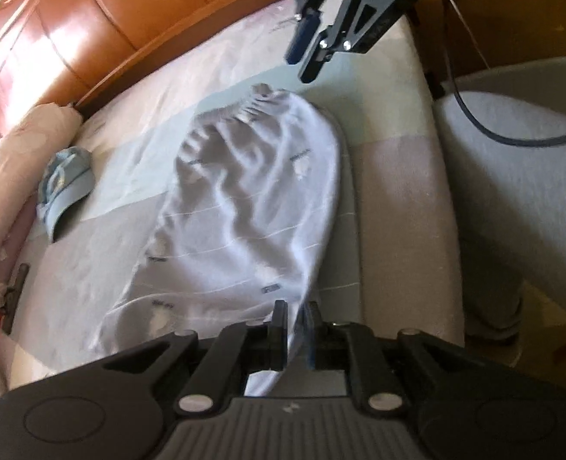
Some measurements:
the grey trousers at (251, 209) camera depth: 26.6 cm
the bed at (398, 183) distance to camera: 21.5 cm
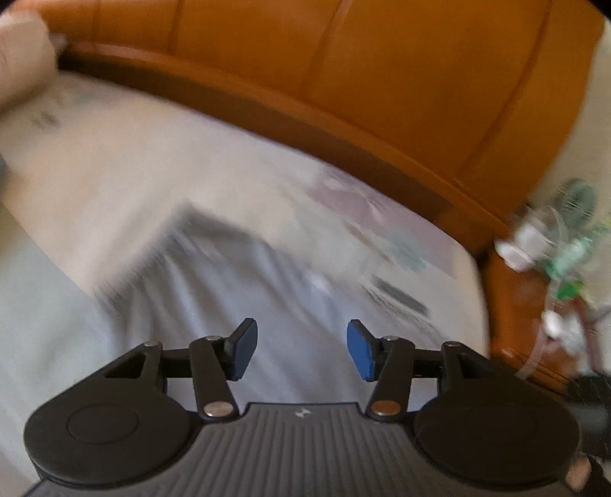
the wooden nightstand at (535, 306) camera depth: 35.8 cm
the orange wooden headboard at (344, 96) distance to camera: 34.2 cm
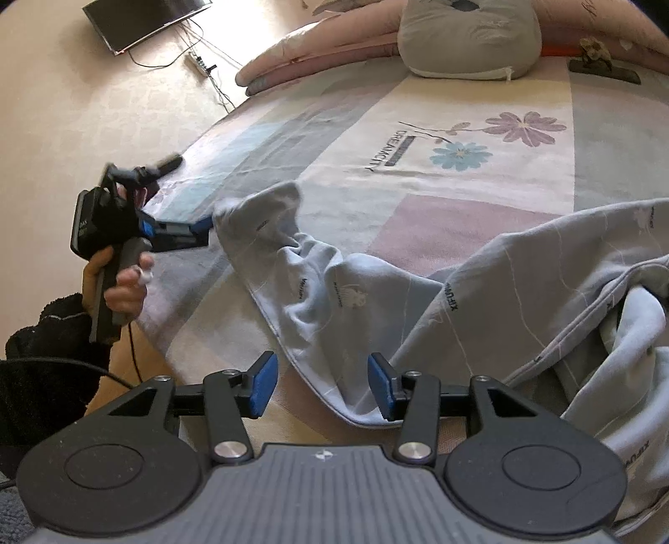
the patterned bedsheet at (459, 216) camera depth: 25.4 cm
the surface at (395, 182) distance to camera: 32.2 cm
